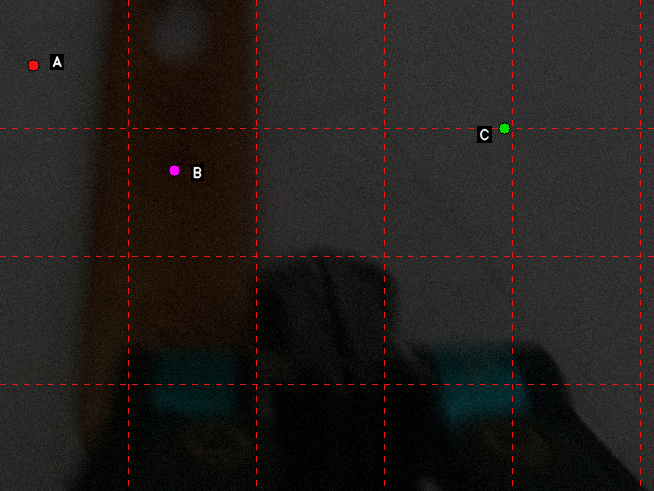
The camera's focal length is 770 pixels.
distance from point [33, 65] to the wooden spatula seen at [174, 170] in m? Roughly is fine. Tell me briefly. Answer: Just about 0.04 m.
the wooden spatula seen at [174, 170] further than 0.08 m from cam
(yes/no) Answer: yes
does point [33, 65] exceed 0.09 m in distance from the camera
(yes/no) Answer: yes
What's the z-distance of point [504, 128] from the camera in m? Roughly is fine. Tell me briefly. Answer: Roughly 0.13 m from the viewpoint.
